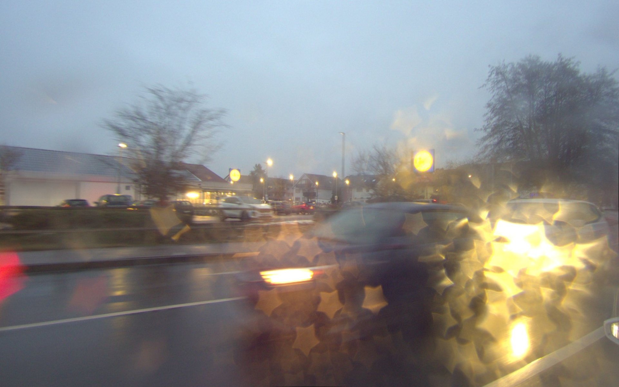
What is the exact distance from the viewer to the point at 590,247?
691 centimetres

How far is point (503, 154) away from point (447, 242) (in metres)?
34.5

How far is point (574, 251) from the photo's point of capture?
249 inches

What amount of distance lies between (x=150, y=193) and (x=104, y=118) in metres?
3.76

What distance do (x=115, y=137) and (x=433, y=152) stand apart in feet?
79.2

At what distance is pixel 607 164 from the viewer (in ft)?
95.0

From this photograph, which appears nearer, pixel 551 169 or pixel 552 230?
pixel 552 230

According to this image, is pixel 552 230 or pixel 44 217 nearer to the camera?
pixel 552 230

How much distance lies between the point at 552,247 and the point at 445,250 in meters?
3.41

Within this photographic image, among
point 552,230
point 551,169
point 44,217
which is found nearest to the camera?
point 552,230

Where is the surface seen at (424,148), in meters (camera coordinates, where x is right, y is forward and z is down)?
(10.02, 28.35, -4.04)

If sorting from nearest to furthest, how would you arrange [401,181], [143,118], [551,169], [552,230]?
1. [552,230]
2. [143,118]
3. [401,181]
4. [551,169]

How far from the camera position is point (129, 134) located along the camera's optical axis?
593 inches

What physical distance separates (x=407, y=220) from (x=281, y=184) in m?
37.9

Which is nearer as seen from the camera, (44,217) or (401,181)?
(44,217)

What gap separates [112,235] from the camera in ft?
46.2

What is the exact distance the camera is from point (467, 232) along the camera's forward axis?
14.3ft

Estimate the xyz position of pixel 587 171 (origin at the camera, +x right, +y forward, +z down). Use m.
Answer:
(23.90, 27.53, -2.00)

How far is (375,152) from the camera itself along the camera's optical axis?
24887 mm

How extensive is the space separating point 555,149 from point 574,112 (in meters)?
3.72

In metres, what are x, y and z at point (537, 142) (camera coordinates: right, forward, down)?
(22.06, 31.05, -5.04)

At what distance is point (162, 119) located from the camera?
1473 cm

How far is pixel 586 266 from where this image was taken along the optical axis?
7.11 metres
